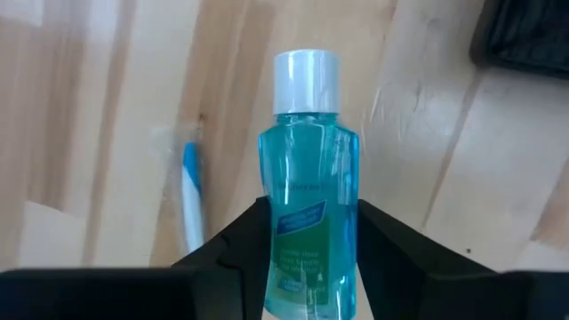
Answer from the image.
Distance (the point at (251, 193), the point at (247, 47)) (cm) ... 7.2
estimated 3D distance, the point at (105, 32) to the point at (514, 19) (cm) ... 18.9
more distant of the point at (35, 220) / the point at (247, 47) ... point at (35, 220)
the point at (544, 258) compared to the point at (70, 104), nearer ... point at (544, 258)
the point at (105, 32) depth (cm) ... 15.0
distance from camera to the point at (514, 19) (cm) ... 11.4
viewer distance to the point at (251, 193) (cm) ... 14.8
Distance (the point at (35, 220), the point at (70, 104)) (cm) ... 7.8
